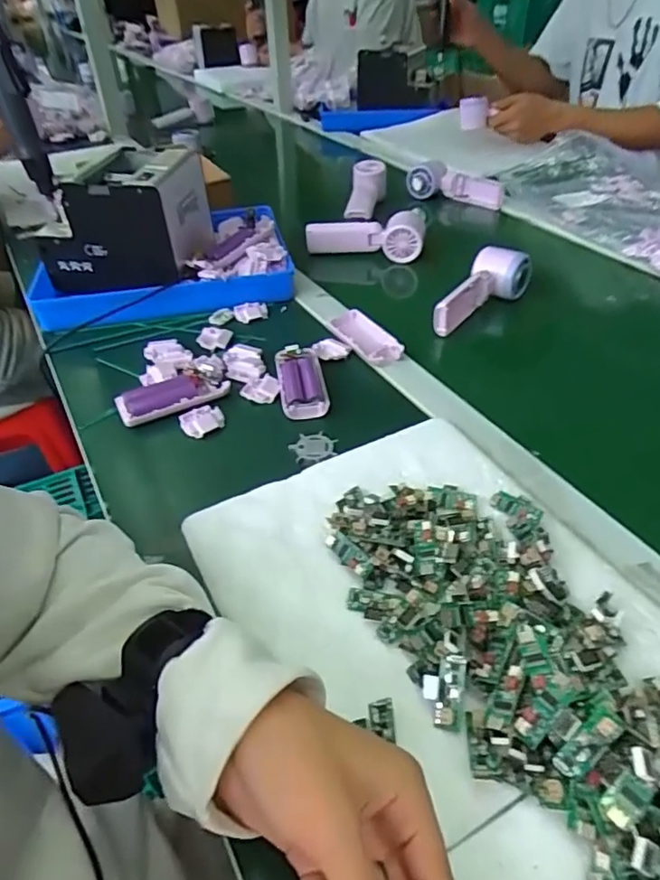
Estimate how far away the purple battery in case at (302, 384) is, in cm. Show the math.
Endpoints: (294, 346), (309, 420)
True size ≈ 7.7 cm
Size in pixels = sqrt((309 - 294)^2 + (420 - 346)^2) = 76 px
Focal length ≈ 570 px
Distance from the camera = focal length * true size / size in pixels = 570 * 7.7 / 76 = 57.8 cm
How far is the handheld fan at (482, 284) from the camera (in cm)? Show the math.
Endpoints: (433, 313), (531, 262)
True size ≈ 13.4 cm
Size in pixels = sqrt((531 - 433)^2 + (313 - 262)^2) = 110 px
Distance from the camera = focal length * true size / size in pixels = 570 * 13.4 / 110 = 69.4 cm
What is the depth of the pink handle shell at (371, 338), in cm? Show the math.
Endpoints: (336, 316), (395, 362)
True size ≈ 8.3 cm
Size in pixels = sqrt((395 - 336)^2 + (362 - 316)^2) = 75 px
Distance from the camera = focal length * true size / size in pixels = 570 * 8.3 / 75 = 63.1 cm
